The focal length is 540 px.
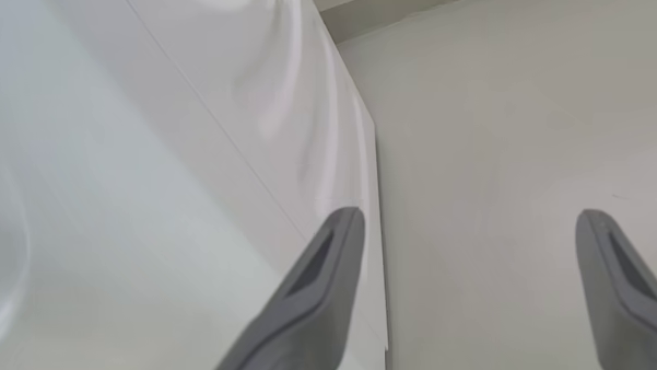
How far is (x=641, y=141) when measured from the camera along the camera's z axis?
59.7 cm

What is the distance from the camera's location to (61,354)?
447 millimetres

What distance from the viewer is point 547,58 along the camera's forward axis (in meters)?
0.80

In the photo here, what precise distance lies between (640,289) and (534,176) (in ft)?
1.97

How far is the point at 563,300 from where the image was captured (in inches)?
19.94

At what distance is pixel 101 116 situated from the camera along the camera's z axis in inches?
12.04

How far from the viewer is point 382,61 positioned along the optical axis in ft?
3.35

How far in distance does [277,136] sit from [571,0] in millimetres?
700

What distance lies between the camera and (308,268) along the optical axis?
9.7cm

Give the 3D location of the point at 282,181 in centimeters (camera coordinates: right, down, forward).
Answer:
(-3.5, -0.3, 43.7)

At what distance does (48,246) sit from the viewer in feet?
1.21

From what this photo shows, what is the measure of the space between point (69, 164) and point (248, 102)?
0.442ft

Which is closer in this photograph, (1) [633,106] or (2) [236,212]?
(2) [236,212]

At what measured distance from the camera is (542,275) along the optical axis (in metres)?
0.54

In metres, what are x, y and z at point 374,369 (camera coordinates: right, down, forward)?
(0.041, 0.166, 0.487)

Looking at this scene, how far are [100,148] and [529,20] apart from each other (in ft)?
2.64

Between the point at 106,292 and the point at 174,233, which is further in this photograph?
the point at 106,292

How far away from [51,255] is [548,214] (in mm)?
472

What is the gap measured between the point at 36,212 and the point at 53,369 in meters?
0.17

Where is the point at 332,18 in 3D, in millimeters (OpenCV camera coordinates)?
(9, -344, 1126)

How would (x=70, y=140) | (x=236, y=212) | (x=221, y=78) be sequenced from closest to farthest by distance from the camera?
(x=70, y=140) → (x=236, y=212) → (x=221, y=78)

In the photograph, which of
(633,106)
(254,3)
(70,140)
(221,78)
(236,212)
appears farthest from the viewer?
(633,106)

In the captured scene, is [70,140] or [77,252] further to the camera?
[77,252]
